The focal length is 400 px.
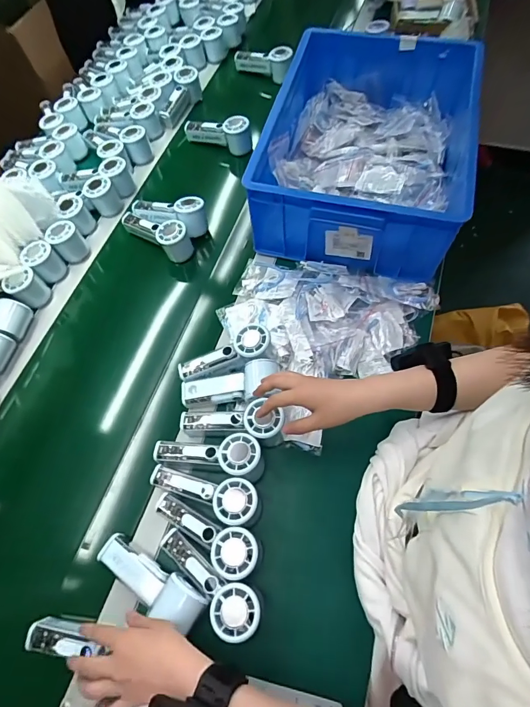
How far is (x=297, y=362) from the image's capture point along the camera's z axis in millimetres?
627

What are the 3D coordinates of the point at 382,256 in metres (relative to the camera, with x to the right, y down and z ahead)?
(0.199, -0.164, 0.678)

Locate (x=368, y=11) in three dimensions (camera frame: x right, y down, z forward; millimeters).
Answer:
(270, -890, 1039)

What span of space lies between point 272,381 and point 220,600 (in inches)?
10.42

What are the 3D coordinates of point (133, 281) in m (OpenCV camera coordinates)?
(-0.313, -0.171, 0.947)

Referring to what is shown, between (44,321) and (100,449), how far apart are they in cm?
43.1

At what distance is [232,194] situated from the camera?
0.753 meters

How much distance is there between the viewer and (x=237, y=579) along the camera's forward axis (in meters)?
0.476

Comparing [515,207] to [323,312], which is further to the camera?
[515,207]

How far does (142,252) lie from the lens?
2.980 feet

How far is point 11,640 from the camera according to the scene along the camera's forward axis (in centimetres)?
77.5

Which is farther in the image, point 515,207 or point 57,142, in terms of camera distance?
point 515,207

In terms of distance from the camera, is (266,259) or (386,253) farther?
(266,259)

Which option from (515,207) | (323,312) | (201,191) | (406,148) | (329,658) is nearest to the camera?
(329,658)

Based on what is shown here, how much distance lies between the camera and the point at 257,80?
39.74 inches

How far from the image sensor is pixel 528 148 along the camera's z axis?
4.864 ft

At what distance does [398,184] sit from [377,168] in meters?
0.052

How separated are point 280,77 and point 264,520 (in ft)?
3.333

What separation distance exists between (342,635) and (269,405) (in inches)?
11.97

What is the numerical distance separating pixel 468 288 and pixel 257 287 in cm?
127.2

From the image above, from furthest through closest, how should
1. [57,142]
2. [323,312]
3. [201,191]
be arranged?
[201,191], [57,142], [323,312]

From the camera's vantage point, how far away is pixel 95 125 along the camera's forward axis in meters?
0.927

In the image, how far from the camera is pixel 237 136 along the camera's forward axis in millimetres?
859
